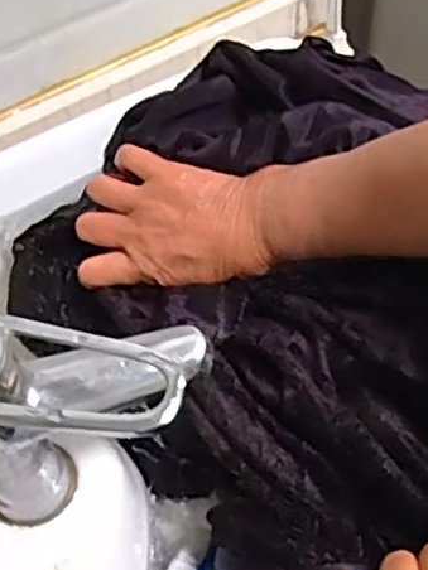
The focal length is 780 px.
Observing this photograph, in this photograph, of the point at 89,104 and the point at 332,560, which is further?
the point at 89,104

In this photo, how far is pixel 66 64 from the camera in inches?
26.88

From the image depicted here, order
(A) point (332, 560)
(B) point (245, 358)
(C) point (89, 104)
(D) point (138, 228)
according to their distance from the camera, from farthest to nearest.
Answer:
(C) point (89, 104) > (D) point (138, 228) > (B) point (245, 358) > (A) point (332, 560)

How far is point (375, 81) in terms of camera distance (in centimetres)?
52.6

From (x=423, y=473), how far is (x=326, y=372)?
7.6 cm

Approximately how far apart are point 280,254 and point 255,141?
0.07 m

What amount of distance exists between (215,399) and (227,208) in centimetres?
12.5

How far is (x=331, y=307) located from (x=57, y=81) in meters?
0.36

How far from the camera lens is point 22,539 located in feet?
1.40

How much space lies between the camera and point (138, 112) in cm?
58.3

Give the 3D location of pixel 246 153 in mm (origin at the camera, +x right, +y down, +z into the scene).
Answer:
(22, -87, 509)

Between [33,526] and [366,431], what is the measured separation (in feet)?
0.61

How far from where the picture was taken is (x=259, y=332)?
48.2 cm

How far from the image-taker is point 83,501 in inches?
17.50

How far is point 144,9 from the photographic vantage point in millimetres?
681

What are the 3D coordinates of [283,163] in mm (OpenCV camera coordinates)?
(46, -80, 509)

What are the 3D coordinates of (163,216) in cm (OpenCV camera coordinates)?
(-3.2, -4.5, 51.1)

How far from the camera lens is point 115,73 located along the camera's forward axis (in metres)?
0.70

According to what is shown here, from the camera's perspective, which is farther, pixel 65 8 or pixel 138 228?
pixel 65 8

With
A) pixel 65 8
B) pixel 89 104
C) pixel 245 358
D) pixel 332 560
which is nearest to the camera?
pixel 332 560

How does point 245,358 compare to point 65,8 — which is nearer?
point 245,358

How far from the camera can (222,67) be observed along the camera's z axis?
56.4cm

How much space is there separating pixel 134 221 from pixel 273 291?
0.10 m
